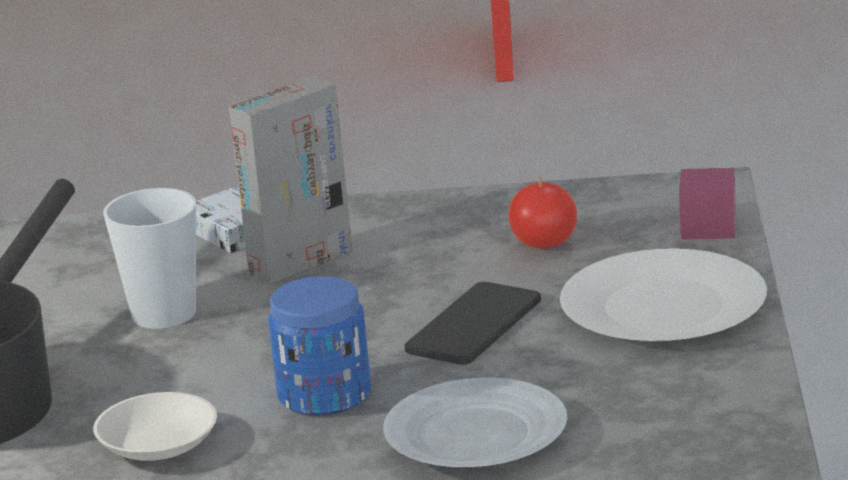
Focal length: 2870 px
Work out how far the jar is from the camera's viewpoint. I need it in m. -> 2.6 m
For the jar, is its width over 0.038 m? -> yes
